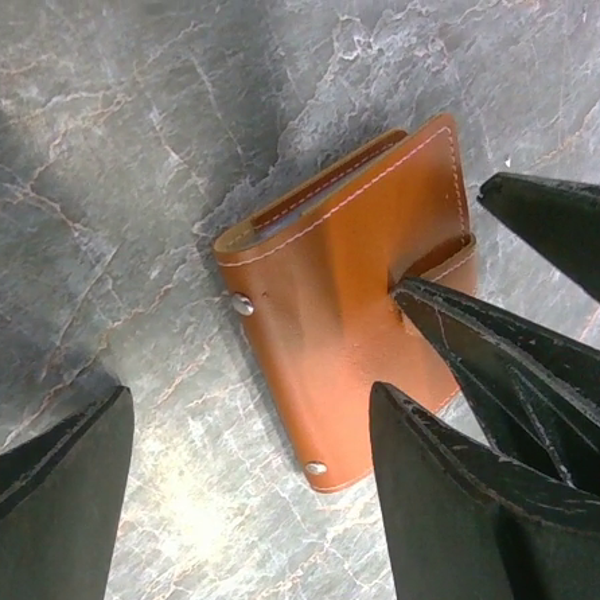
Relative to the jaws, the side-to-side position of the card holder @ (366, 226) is 32 mm to the right.
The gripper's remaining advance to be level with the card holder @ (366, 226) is 38 mm.
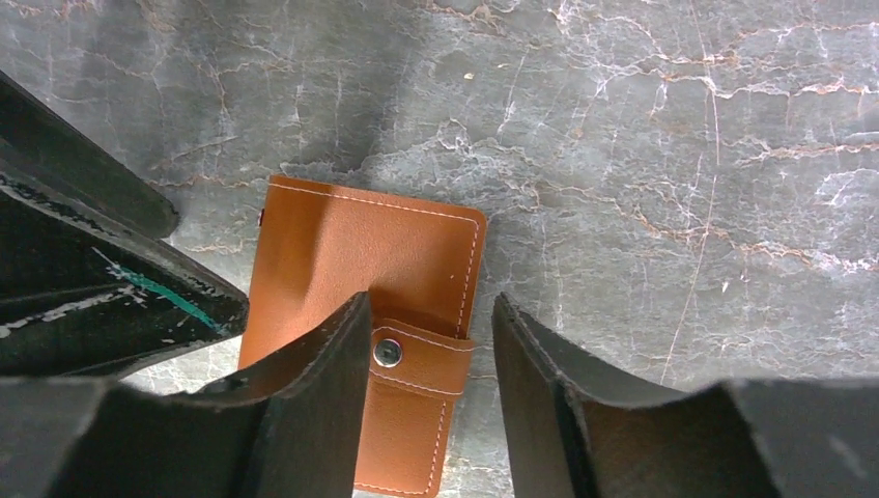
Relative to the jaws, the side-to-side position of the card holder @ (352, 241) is 27 mm to the left.
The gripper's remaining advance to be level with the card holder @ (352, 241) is 16 mm.
